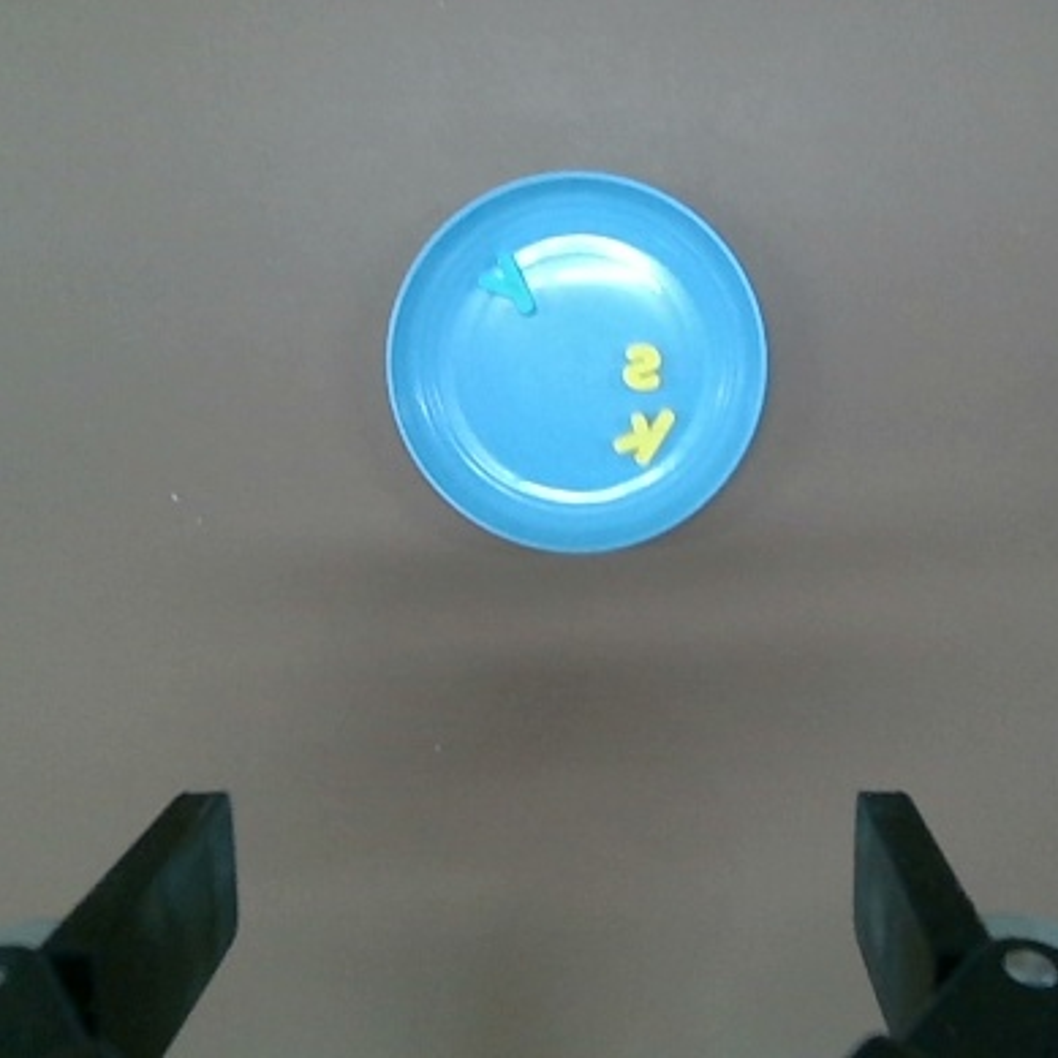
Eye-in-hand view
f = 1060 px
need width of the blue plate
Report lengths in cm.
20 cm
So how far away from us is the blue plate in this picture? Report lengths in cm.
57 cm
